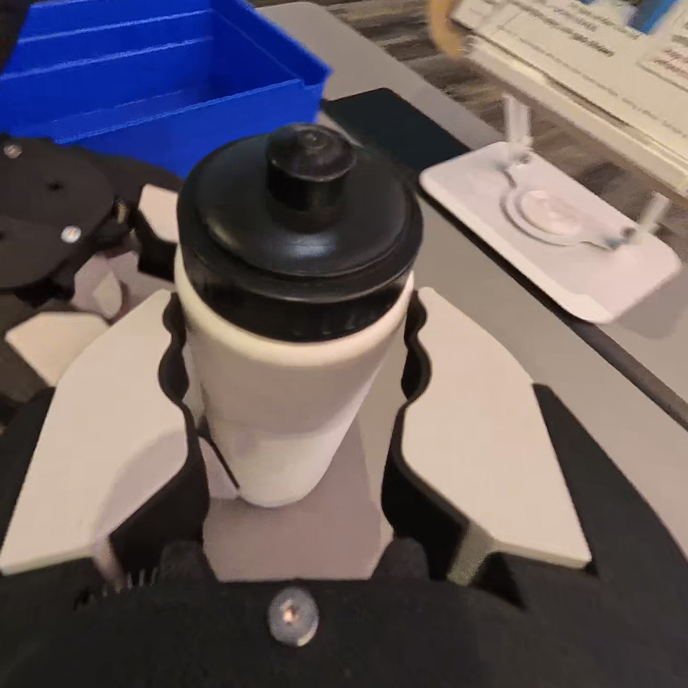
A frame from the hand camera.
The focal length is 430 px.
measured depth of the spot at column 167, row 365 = 9.5 centimeters
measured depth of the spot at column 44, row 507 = 6.4 centimeters
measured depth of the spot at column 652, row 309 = 41.9 centimeters
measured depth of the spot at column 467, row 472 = 7.6 centimeters
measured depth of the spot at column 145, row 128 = 28.4 centimeters
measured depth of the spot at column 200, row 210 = 10.0 centimeters
